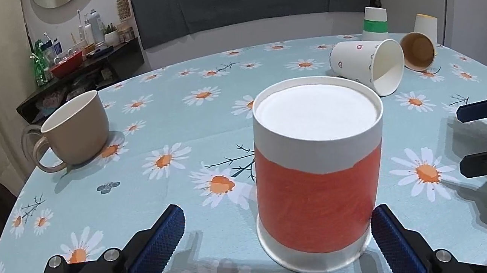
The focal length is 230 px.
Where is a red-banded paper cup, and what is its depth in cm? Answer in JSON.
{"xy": [318, 128], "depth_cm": 8.6}
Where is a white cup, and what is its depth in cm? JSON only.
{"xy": [355, 60], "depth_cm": 26.9}
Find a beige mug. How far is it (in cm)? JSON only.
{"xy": [76, 131], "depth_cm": 19.8}
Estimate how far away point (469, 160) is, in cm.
12.3
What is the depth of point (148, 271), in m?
0.070
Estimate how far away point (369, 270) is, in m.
0.112
